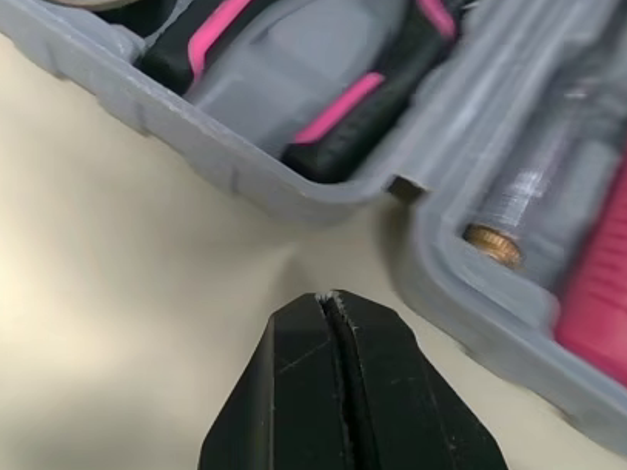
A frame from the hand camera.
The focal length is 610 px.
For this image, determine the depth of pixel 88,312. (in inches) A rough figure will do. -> 5 inches
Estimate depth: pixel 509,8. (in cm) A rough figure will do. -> 17 centimeters
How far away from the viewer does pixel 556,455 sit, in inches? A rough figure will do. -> 5 inches
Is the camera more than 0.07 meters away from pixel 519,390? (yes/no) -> yes
